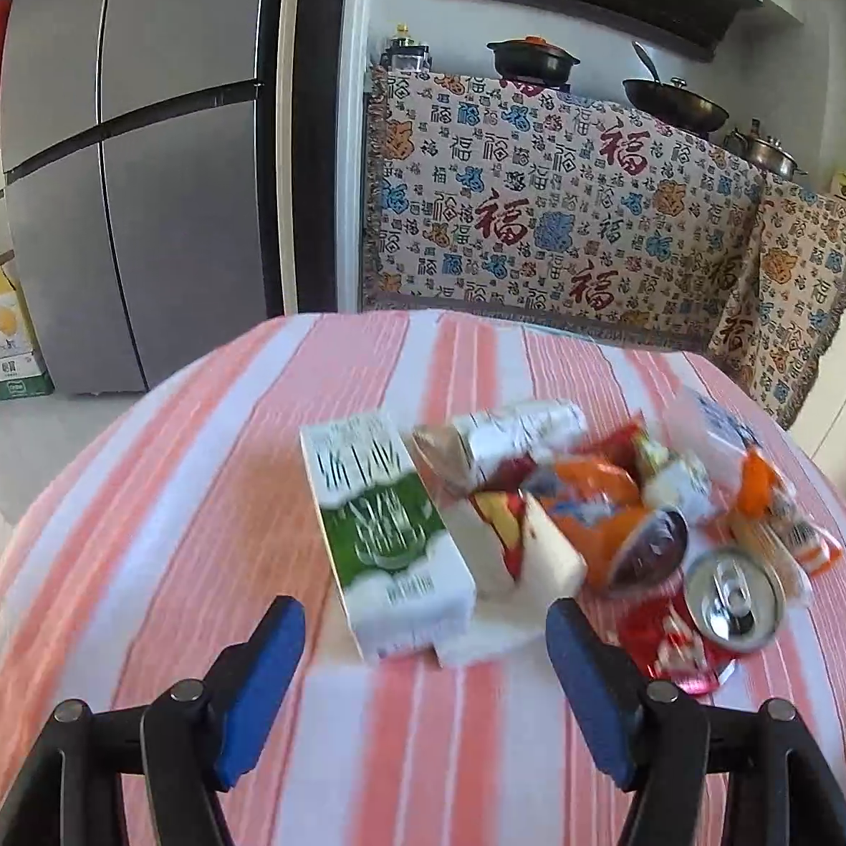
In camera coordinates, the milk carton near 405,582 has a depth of 15.0 cm.
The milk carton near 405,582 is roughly 4.5 cm across.
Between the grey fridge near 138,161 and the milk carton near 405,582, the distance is 105.1 cm.
